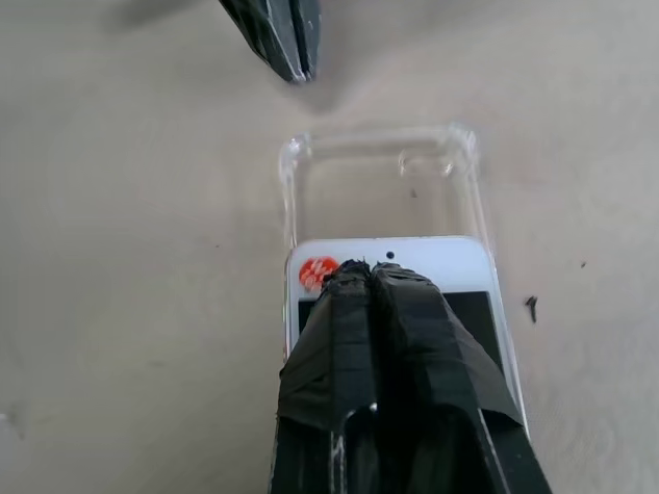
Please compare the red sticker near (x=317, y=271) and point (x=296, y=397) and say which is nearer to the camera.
The closer one is point (x=296, y=397).
